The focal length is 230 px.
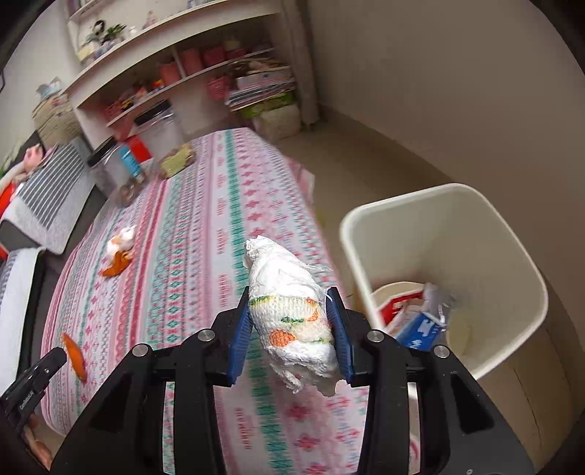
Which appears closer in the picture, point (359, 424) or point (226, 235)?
point (359, 424)

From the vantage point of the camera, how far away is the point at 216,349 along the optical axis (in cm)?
7.4

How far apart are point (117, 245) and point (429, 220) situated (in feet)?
1.615

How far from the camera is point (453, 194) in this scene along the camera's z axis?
0.253 metres

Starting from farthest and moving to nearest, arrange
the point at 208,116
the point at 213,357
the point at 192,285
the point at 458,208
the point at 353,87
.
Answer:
the point at 208,116 > the point at 353,87 > the point at 458,208 > the point at 192,285 > the point at 213,357

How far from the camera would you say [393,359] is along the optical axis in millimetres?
64

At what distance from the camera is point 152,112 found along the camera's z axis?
33.7 centimetres

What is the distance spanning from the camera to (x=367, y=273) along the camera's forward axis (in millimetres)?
339

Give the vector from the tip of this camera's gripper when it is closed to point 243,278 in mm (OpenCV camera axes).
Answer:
(-54, 6, 104)

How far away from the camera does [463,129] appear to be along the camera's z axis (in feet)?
1.258

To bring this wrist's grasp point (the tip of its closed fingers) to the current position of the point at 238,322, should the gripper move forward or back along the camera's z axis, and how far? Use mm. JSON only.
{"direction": "back", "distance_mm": 40}

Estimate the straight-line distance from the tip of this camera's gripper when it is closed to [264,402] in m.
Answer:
0.101

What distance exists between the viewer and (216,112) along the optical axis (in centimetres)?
113.4

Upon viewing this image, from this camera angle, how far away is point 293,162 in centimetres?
42.3

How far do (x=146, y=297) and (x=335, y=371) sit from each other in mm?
262

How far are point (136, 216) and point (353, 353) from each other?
46.4 cm

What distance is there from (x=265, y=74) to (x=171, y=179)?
699 millimetres

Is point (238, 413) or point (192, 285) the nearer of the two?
point (238, 413)

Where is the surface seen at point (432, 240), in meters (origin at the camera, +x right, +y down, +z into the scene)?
(0.228, 0.002, 0.319)

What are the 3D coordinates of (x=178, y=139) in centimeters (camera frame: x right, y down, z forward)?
(-24.7, -21.6, 40.8)

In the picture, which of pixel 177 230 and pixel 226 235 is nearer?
pixel 226 235

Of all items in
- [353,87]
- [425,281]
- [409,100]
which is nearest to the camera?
[425,281]

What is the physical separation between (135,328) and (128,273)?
0.339ft

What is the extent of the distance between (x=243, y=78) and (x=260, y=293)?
3.280 feet

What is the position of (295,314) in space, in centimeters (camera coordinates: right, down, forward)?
(0.1, 3.2, 9.3)

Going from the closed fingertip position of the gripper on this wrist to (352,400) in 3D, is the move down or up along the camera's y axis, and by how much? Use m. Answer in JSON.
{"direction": "down", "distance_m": 0.088}

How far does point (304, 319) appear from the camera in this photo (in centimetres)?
9.3
